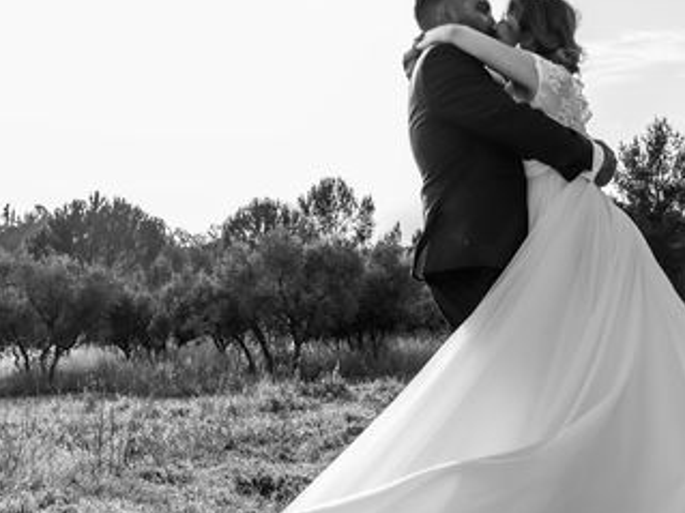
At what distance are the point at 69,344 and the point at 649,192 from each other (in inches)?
981

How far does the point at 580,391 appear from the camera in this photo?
3.98m

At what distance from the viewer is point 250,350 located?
24048 mm

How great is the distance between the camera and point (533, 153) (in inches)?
160

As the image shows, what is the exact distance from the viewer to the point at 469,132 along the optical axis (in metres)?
4.16

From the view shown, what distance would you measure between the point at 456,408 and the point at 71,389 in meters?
19.2

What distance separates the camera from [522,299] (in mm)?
4150

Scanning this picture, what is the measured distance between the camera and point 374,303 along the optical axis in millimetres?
23428

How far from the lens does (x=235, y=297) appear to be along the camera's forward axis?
22.1 metres

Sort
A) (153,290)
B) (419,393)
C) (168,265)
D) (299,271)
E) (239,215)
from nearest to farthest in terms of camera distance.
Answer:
(419,393) < (299,271) < (153,290) < (168,265) < (239,215)

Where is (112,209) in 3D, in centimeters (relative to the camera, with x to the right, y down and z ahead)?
(-1260, -264, 5707)

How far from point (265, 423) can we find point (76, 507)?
4.06 meters

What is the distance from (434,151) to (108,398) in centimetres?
1362

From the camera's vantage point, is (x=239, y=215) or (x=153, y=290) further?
(x=239, y=215)

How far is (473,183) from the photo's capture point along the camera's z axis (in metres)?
4.23

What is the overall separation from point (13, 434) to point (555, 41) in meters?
6.86

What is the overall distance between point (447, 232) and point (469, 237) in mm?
101

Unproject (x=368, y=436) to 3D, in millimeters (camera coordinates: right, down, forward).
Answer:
(109, 739, 4196)

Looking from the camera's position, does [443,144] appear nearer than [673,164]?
Yes

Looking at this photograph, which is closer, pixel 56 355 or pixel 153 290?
pixel 56 355

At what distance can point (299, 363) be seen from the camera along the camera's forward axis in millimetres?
21575

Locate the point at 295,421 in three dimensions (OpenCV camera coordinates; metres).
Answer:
(-0.47, 1.68, 10.51)

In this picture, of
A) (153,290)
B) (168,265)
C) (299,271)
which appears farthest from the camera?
(168,265)
